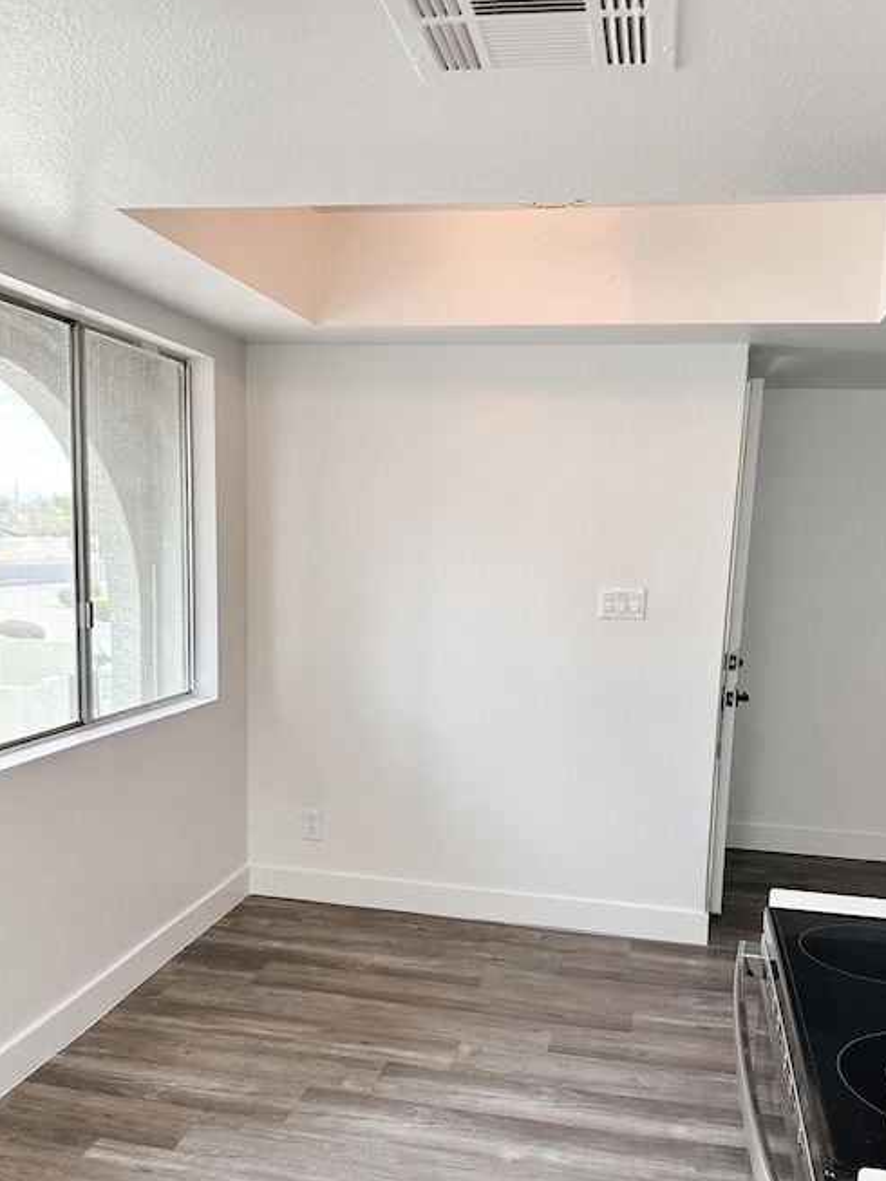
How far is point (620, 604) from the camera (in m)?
3.926
